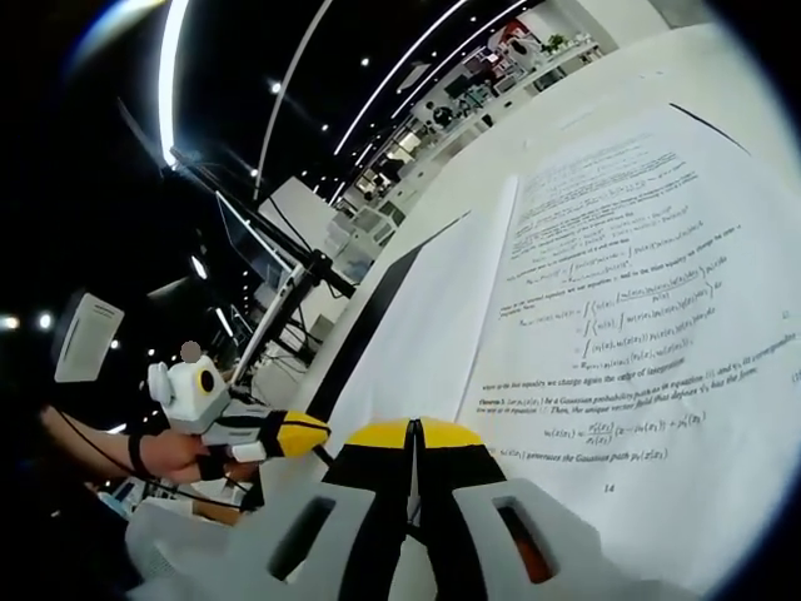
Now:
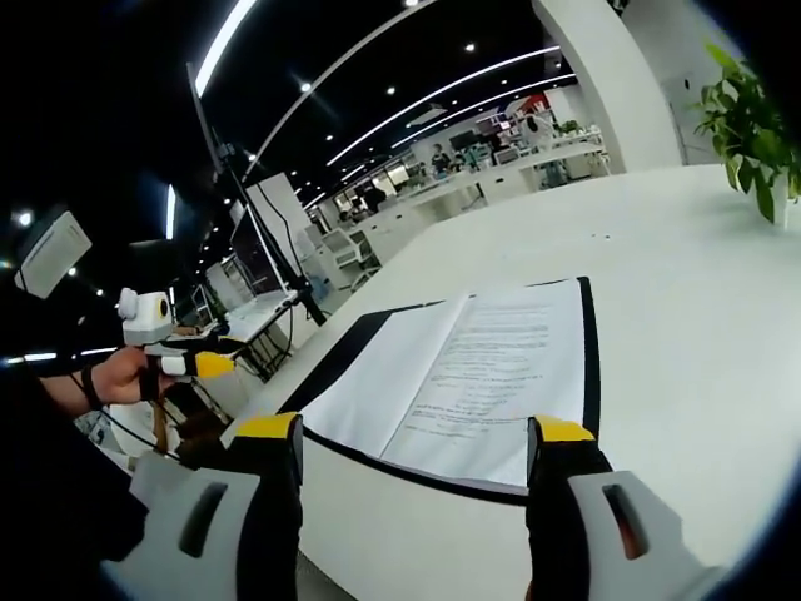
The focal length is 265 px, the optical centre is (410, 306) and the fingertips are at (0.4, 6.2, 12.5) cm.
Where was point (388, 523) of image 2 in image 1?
out of view
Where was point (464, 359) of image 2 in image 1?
[558, 254]
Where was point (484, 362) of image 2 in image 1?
[603, 243]
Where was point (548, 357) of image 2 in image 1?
[716, 188]
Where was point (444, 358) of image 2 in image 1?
[515, 266]
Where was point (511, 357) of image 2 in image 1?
[649, 216]
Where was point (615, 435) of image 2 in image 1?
out of view
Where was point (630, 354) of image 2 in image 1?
out of view
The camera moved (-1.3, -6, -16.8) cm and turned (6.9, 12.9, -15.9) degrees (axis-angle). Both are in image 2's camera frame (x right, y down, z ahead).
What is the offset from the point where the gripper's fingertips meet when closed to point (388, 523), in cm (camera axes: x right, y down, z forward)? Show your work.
Same point in image 1: out of view, so can't triangulate
Depth by eye ≈ 17.6 cm
Right of the camera ≈ -1.9 cm
Down from the camera ≈ 19.4 cm
Offset = (right, down, depth) − fingertips = (-1.9, 19.4, 17.6) − (0.4, 6.2, 12.5) = (-2.3, 13.2, 5.1) cm
Between the fingers? no
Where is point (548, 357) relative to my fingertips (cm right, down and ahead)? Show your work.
Same point in image 1: (716, 188)
Lens distortion: too large to triangulate
Depth by eye ≈ 24.9 cm
Right of the camera ≈ 14.6 cm
Down from the camera ≈ 5.4 cm
Offset = (right, down, depth) − fingertips = (14.6, 5.4, 24.9) − (0.4, 6.2, 12.5) = (14.2, -0.8, 12.4) cm
Between the fingers? no
